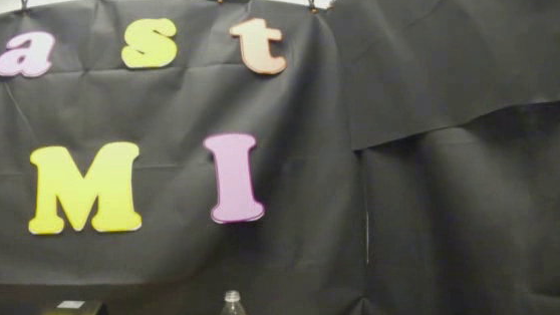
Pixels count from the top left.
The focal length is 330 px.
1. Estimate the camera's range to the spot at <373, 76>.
1003 mm
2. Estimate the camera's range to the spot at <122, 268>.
796 mm
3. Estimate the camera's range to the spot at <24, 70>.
825 mm
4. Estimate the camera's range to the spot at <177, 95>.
1001 mm
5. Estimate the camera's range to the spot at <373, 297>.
953 mm
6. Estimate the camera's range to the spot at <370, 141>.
1027 mm
